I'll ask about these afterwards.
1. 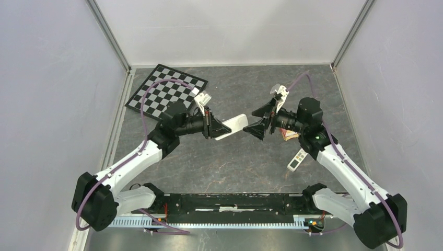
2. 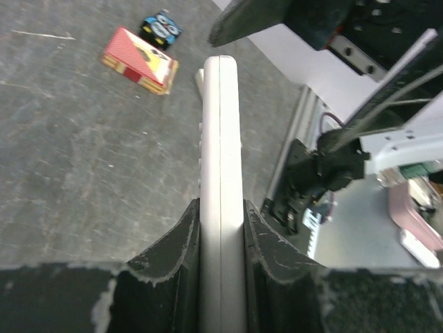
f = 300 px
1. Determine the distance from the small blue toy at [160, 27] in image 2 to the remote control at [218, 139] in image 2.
Around 0.433 m
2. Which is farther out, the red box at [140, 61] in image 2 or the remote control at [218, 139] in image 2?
The red box
